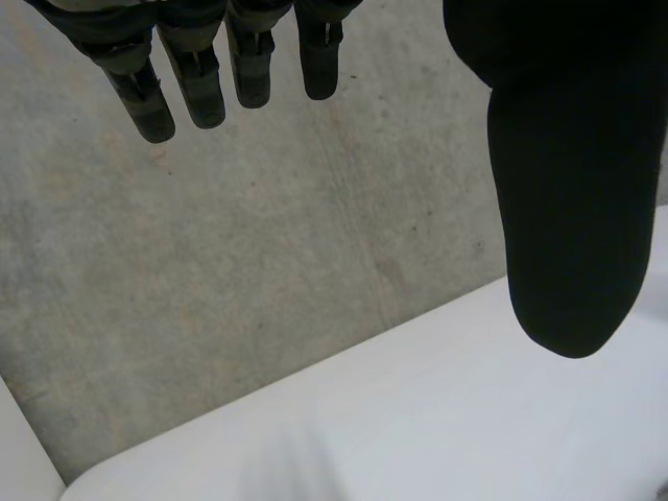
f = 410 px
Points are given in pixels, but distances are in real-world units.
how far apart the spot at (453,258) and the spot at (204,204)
about 44.3 cm

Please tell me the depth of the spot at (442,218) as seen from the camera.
about 73.3 cm

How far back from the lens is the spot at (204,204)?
about 63.2 cm

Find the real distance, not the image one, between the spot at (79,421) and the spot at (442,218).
about 67.7 cm

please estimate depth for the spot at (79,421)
about 62.8 cm

